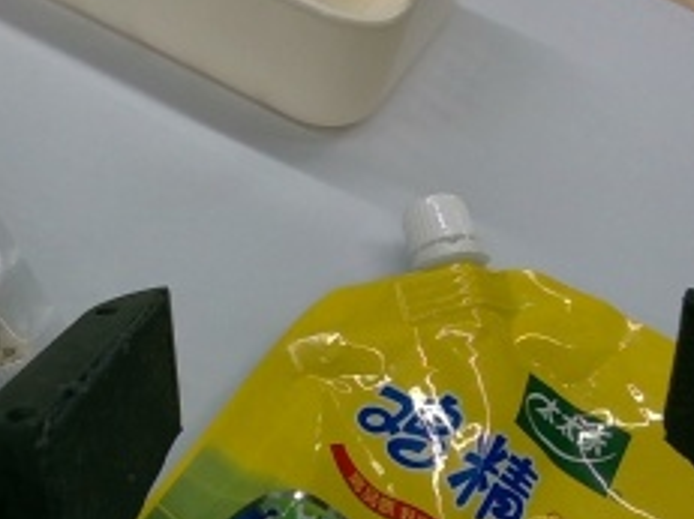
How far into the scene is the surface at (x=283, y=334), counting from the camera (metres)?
0.160 m.
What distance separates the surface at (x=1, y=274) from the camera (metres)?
0.168 m.
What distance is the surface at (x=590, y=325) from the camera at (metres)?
0.188 m.
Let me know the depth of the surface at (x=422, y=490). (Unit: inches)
5.8 in.
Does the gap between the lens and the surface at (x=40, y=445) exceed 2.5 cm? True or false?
True.
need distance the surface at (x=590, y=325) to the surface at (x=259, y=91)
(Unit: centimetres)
12.7 cm.
